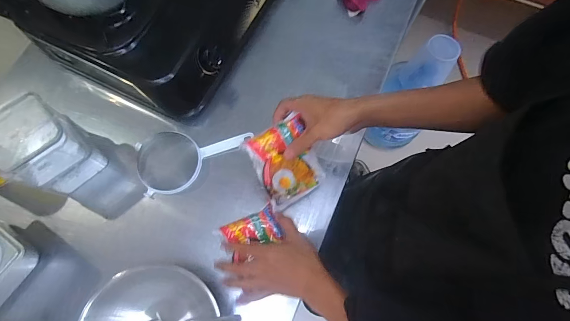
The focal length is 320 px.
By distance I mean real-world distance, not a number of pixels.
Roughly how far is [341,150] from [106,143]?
0.439 metres

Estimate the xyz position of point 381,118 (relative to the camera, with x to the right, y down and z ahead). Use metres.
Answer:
(0.133, -0.057, 0.437)

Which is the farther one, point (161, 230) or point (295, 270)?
point (161, 230)

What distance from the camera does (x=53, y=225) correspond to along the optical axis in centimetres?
56.7

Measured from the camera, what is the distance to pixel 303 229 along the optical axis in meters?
0.560

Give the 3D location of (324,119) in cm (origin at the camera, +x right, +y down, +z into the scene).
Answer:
(5.5, -5.8, 44.9)

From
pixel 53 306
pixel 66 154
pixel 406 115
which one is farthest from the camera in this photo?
pixel 53 306

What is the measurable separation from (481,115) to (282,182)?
28.9 cm

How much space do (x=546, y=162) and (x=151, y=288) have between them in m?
0.584

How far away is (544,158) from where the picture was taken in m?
0.425

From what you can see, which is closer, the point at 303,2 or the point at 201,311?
the point at 201,311

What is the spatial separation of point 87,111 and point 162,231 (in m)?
0.292

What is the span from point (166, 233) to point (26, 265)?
22.7 centimetres

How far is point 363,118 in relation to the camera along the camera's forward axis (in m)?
0.437

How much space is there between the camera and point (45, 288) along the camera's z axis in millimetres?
551

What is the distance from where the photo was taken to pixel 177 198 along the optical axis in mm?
563

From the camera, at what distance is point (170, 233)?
559mm

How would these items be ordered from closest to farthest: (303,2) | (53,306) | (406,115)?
(406,115), (53,306), (303,2)

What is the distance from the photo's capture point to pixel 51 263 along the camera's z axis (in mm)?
571

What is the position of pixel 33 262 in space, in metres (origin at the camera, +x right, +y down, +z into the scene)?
(-0.424, 0.171, 0.537)

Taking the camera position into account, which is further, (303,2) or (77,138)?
(303,2)

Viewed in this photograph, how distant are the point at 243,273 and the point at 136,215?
0.228m

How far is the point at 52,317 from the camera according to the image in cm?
53.7
